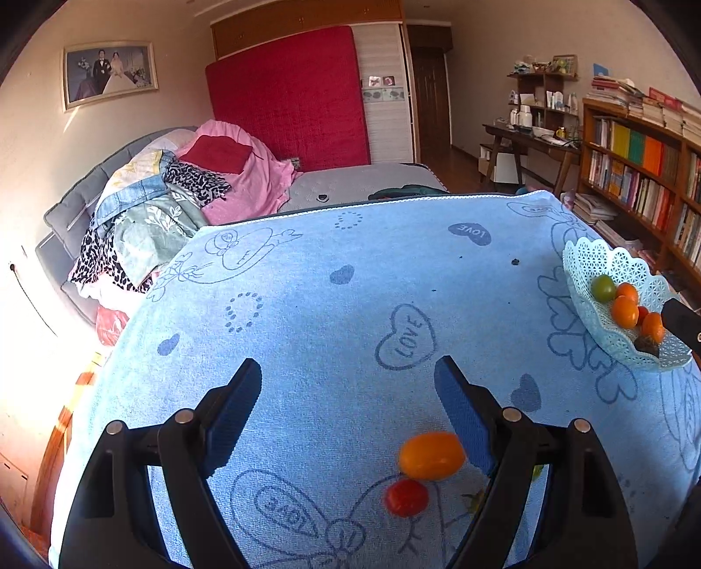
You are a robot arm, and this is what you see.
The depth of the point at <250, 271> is 363 millimeters.
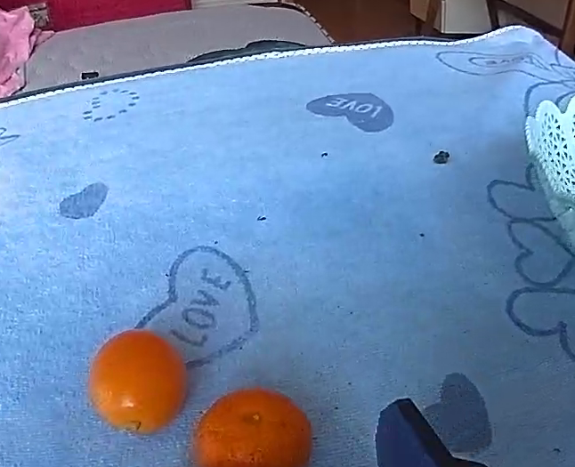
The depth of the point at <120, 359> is 192 millimeters.
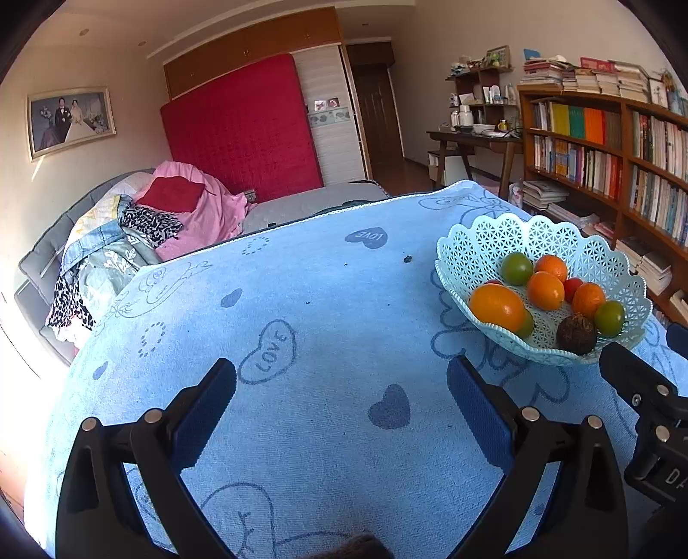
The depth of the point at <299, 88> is 2328 millimeters.
